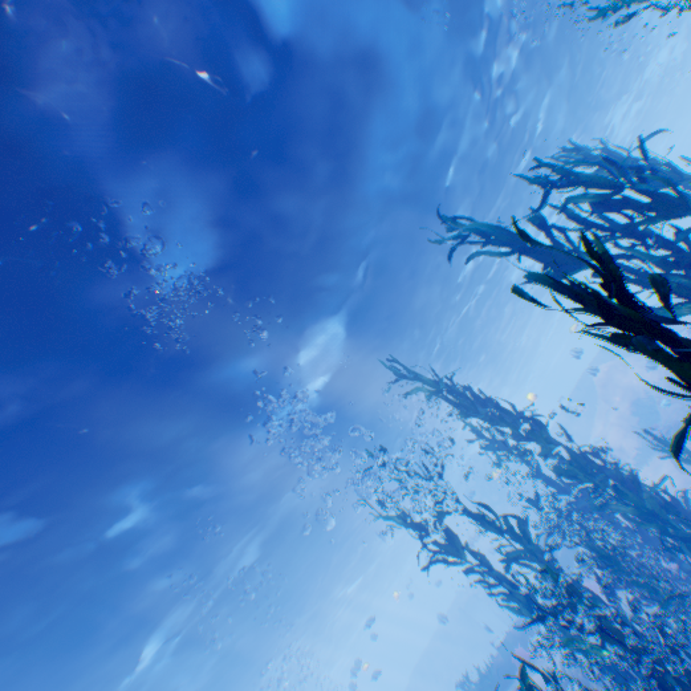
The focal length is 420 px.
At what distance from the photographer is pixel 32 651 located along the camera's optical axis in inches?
424

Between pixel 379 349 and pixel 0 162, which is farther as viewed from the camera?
pixel 379 349

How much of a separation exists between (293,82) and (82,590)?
12.9m

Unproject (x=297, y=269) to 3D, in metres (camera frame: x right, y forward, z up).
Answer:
(-1.23, 11.06, 1.98)

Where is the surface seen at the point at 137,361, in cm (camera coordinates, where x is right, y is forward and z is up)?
(-421, 882, -31)

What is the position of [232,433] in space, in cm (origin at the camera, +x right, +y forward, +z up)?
(-324, 1247, -252)

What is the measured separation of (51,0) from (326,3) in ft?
15.7

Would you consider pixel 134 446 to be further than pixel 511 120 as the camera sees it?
No

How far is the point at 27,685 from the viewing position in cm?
1125

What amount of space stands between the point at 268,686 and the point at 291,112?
118 feet

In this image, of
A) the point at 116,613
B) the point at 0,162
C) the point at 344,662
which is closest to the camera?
the point at 0,162

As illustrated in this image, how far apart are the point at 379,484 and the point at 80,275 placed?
23.0m

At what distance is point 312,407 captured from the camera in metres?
15.3

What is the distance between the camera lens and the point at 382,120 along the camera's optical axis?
1064cm

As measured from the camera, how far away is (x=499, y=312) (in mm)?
28541

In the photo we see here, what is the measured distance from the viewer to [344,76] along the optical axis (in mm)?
9075

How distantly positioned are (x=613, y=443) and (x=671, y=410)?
621cm

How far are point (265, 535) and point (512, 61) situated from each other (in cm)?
1983

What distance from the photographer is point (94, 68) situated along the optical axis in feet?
19.4

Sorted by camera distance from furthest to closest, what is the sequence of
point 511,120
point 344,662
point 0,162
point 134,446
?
point 344,662 → point 511,120 → point 134,446 → point 0,162

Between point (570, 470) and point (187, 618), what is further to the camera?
point (187, 618)

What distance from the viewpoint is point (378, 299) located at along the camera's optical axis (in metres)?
15.0

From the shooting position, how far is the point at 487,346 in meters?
30.7
